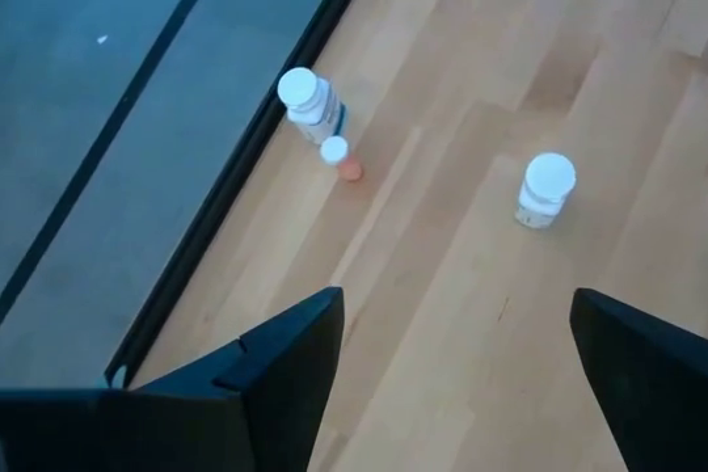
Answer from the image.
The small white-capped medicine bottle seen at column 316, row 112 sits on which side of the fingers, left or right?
Hmm, left.
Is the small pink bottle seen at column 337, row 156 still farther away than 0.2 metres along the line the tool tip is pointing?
Yes
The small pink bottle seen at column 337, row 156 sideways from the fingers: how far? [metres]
Close to 0.087 metres left.
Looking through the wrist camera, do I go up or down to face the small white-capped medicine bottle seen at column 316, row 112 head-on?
Up, in the image.
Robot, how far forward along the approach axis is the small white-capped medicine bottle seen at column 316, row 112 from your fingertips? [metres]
0.331 metres or so.
